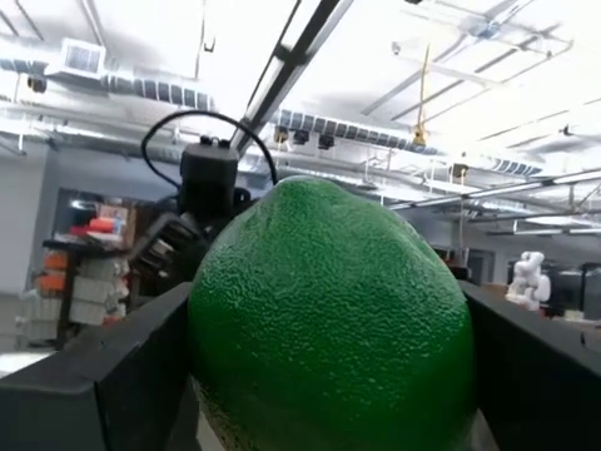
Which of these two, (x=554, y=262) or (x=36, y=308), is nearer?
(x=36, y=308)

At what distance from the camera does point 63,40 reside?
11.621 feet

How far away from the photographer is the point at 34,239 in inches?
188.68

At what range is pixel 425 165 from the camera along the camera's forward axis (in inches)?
206.39

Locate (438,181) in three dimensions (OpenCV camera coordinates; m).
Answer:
(1.762, -0.567, 5.264)

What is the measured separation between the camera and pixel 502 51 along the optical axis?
334.1 cm

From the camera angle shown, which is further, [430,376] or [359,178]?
[359,178]

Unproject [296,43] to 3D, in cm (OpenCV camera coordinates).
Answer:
(-2.4, -88.7, 197.2)

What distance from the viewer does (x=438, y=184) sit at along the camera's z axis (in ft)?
17.272

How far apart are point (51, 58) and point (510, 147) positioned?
4.872m

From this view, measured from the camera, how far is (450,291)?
8.8 cm

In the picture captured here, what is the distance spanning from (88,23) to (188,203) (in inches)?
148.82

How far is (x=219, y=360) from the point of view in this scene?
81 mm

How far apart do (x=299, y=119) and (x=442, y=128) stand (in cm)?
162.3

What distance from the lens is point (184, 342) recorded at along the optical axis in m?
0.090

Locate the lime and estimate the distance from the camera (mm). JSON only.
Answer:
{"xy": [331, 312], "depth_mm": 79}

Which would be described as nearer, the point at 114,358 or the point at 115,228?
the point at 114,358

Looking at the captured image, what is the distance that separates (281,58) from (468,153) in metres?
3.279
